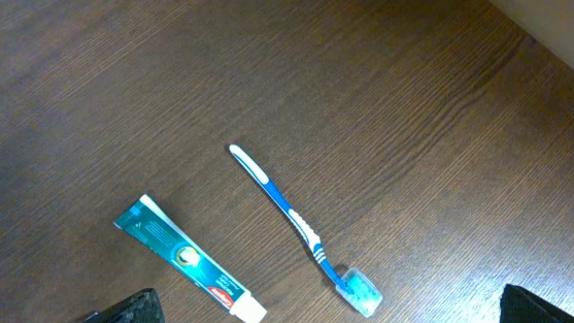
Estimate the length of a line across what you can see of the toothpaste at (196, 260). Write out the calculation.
Actual span ≈ 14.3 cm
Endpoints: (130, 209), (265, 313)
Span in the image = √((265 - 130)² + (313 - 209)²) = 170 px
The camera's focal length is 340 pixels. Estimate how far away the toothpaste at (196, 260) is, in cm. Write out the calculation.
Distance from the camera = focal length × actual span / span in the image = 340 × 14.3 / 170 = 28.6 cm
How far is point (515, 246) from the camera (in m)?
0.302
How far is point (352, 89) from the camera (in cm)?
33.4
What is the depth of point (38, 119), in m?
0.306
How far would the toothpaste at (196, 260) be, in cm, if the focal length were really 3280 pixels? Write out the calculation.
Distance from the camera = focal length × actual span / span in the image = 3280 × 14.3 / 170 = 275.9 cm
